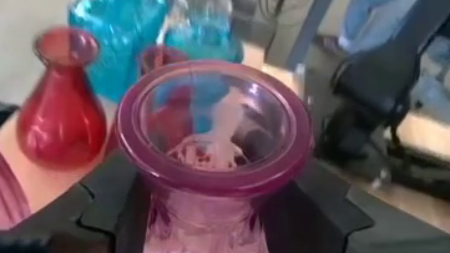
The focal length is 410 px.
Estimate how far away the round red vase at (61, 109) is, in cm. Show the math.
Physical size ≈ 10.3 cm
Opposite edges: (61, 26), (61, 167)
Size in the image = 167 - 26 = 141 px
Depth = focal length · physical size / size in the image = 410 · 10.3 / 141 = 30.0 cm
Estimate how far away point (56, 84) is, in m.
0.272
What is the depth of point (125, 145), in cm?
7.1
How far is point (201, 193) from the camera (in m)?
0.064
